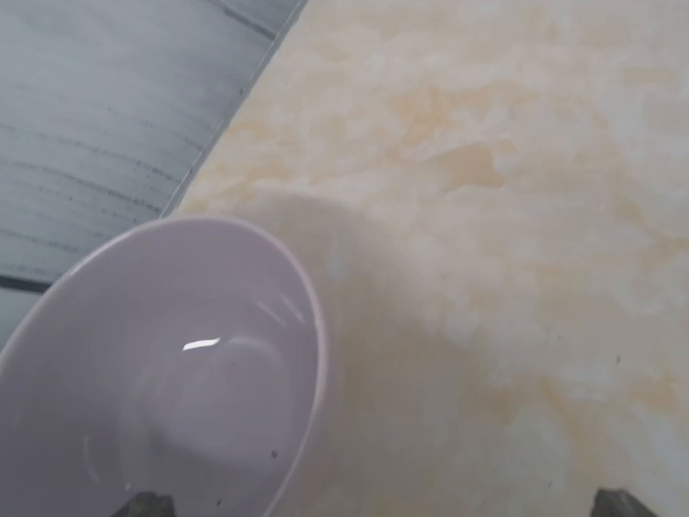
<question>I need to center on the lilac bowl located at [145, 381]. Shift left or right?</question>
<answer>left</answer>
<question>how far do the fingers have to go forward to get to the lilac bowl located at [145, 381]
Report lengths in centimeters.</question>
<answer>7.2</answer>
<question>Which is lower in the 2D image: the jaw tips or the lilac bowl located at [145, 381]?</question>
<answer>the jaw tips</answer>
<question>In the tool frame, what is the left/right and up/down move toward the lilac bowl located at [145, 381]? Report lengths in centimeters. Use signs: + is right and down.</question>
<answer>-8.5, 4.1</answer>
